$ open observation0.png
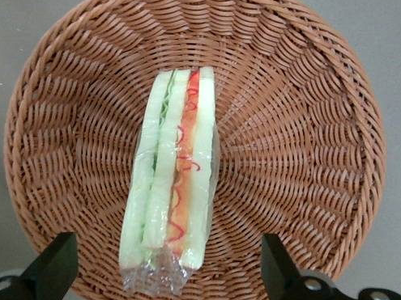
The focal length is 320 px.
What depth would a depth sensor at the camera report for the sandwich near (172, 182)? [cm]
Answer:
19.3 cm
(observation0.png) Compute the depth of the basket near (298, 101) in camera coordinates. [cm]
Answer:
26.8 cm
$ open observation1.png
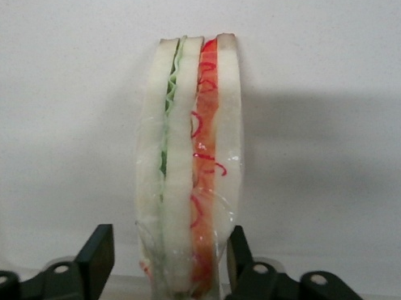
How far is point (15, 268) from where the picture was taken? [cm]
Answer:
25.5 cm
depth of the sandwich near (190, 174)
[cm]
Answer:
14.5 cm
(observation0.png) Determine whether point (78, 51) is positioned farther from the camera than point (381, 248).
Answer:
No
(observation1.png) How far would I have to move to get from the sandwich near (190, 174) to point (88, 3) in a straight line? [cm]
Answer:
12.6 cm
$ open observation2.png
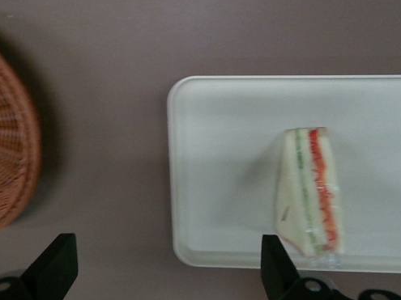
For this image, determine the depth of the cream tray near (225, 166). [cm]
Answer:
40.8 cm
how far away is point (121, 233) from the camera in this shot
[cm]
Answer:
45.3 cm
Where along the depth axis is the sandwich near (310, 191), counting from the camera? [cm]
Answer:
34.6 cm
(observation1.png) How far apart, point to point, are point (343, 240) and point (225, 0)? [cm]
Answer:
18.3 cm
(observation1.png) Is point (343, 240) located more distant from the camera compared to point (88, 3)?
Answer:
Yes
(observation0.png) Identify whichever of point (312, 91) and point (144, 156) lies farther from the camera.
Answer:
Point (312, 91)
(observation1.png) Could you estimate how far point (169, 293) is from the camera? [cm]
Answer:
13.0 cm
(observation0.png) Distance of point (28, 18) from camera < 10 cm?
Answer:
No
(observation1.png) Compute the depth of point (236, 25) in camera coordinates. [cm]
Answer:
18.5 cm
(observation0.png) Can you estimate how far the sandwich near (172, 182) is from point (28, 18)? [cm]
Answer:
21.1 cm
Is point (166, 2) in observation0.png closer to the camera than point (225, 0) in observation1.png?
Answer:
No
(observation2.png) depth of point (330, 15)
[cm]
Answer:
34.3 cm
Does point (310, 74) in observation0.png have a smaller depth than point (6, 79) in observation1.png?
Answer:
No
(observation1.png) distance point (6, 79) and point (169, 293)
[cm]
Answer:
17.5 cm
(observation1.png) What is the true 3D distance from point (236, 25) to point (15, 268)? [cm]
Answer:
25.2 cm
